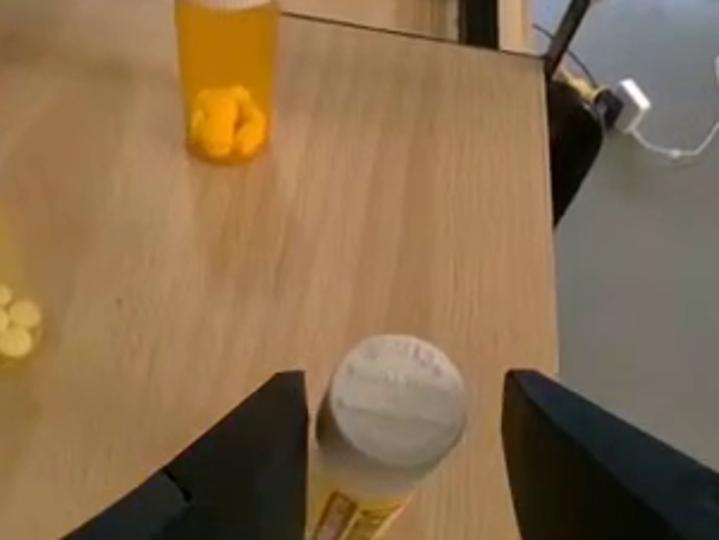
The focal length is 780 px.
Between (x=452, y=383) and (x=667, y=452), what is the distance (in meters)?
0.035

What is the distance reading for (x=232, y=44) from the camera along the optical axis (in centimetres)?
16.7

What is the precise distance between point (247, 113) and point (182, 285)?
1.79 inches

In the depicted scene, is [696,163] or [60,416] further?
[696,163]

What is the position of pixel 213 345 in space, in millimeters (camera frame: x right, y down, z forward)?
(-34, 17, 177)

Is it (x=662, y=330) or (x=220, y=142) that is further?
(x=662, y=330)

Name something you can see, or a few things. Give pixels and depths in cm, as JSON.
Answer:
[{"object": "white-capped vial", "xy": [378, 450], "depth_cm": 10.3}]

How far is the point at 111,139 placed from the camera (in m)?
0.202

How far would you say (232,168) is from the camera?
202 millimetres

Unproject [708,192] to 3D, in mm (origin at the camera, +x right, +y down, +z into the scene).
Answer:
(705, -157, 1575)

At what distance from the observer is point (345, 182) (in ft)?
0.673

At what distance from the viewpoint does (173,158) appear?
0.201 metres

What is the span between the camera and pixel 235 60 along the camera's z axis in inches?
6.79

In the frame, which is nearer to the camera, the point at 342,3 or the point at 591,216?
the point at 342,3

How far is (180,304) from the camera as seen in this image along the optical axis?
181 mm

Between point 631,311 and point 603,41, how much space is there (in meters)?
0.690

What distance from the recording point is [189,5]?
15.9 centimetres

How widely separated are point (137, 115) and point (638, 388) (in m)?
1.260
